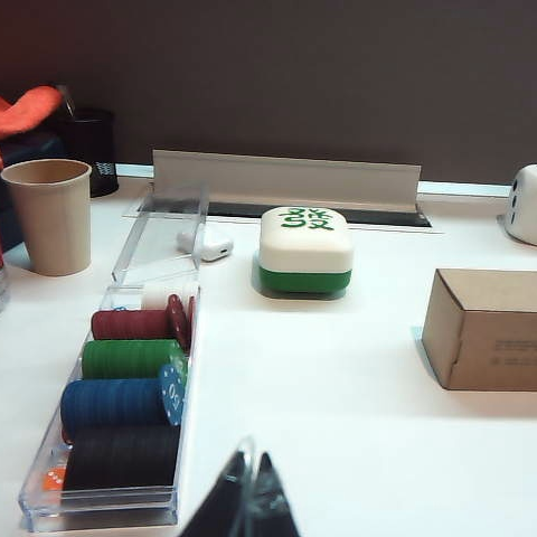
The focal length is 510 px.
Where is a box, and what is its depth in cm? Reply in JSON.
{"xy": [502, 330], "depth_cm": 34.7}
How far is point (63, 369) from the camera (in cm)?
36.0
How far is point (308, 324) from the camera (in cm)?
43.0
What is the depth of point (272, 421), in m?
0.329
